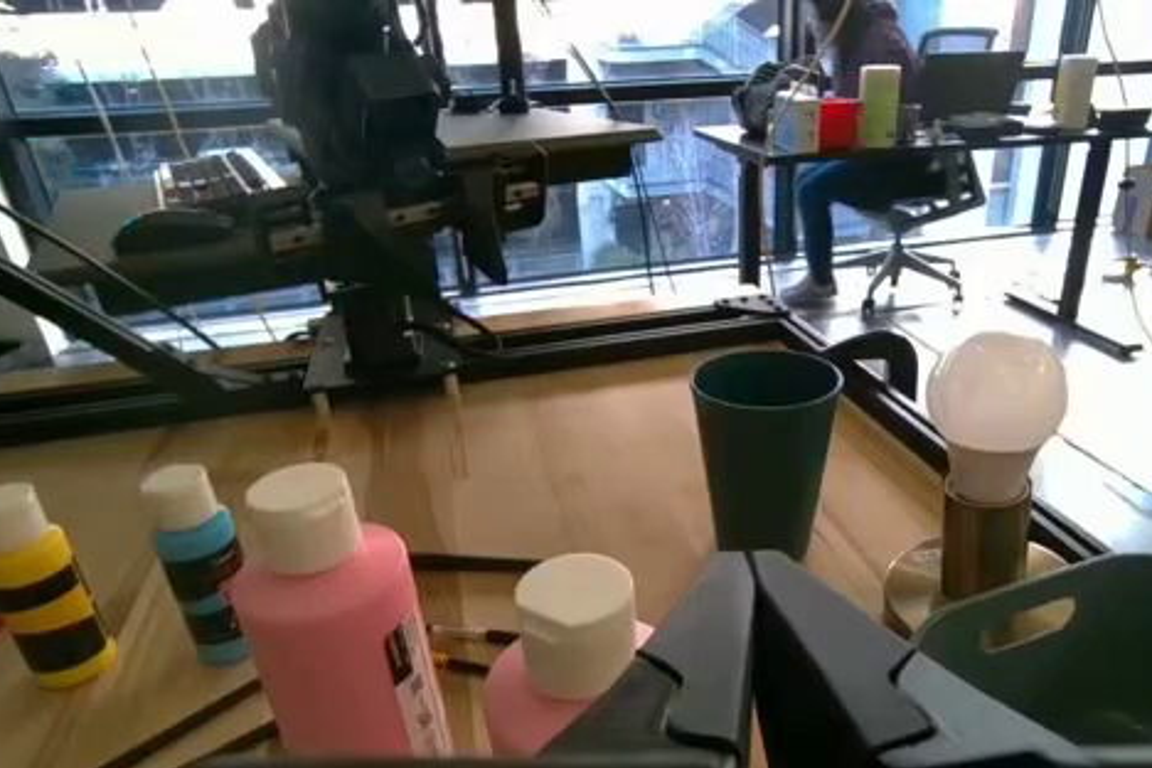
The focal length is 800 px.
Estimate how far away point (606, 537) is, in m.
0.485
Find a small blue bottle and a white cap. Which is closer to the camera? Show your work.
Small blue bottle: pixel (195, 545), depth ≈ 36.4 cm
White cap: pixel (574, 589), depth ≈ 17.6 cm
Compare the depths: 17.6 < 36.4
Closer to the camera: white cap
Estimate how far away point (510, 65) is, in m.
1.411
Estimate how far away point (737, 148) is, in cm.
242.2
